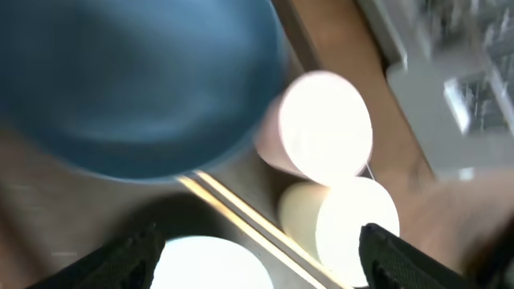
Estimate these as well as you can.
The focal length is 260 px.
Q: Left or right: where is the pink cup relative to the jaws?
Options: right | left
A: right
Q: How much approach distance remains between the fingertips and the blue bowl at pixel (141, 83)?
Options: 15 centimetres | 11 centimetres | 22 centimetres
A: 15 centimetres
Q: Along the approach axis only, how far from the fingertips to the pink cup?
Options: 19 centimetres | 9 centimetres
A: 9 centimetres
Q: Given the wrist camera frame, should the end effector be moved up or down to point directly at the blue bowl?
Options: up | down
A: up
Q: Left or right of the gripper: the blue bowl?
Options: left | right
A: left
